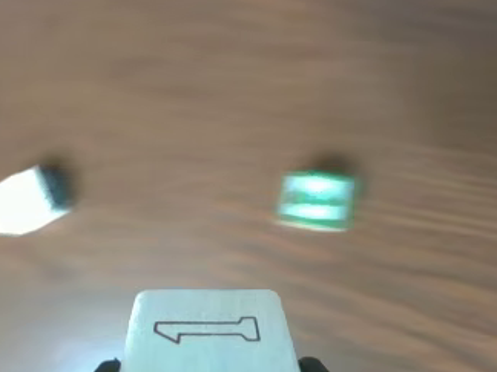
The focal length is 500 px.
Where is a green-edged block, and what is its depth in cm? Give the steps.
Location: (318, 193)
Edges: (312, 229), (321, 172)
Apparent span = sqrt((321 - 312)**2 + (229 - 172)**2) = 58 px
Real span ~ 3.2 cm
Depth = focal length * real span / apparent span = 500 * 3.2 / 58 = 27.6 cm
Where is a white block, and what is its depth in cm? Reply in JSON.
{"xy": [20, 205], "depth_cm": 30.8}
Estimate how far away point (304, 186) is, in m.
0.276
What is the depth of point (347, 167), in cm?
30.1
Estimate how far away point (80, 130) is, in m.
0.338
